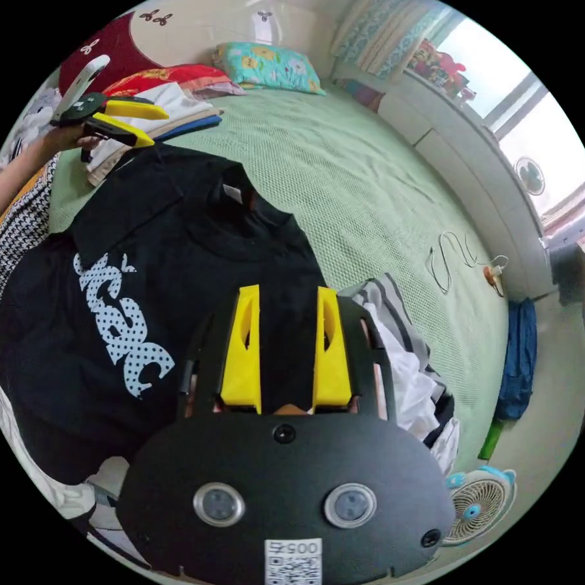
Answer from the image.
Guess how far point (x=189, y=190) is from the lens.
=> That's 23.9 centimeters.
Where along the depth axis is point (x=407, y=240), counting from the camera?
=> Its depth is about 36.8 centimeters.
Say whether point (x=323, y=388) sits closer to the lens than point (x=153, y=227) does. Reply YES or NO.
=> YES.
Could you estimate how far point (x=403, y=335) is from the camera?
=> Maybe 21.1 centimeters.
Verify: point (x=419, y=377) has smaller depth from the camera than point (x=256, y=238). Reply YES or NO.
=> YES.
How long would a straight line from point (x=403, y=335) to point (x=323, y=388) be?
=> About 20.2 centimeters, straight-line.
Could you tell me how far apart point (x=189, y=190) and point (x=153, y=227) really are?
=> They're about 8.3 centimeters apart.
